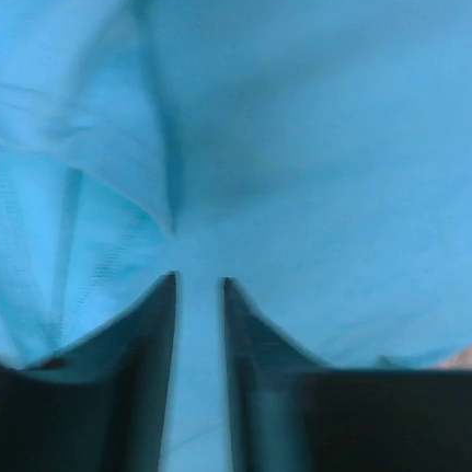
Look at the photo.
Prompt: Left of the end effector or right of it, where's the teal cloth located at (355, 128)?
Response: Right.

Prompt: how far ahead of the gripper tips is the teal cloth located at (355, 128) along its axis
Response: Roughly 3.0 inches.

